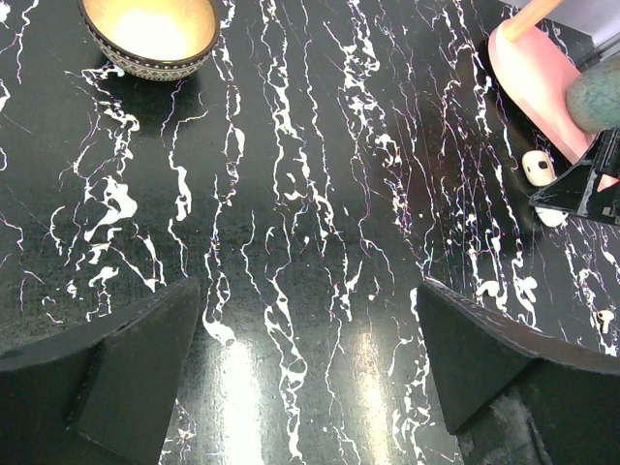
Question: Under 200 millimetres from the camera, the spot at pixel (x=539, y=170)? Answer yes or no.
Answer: no

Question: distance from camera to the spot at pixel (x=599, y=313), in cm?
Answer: 53.7 centimetres

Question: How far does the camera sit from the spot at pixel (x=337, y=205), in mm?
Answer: 407 millimetres

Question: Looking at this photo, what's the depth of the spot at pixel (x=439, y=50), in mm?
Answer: 553 millimetres

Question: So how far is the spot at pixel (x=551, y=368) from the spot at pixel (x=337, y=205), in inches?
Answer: 13.6 inches

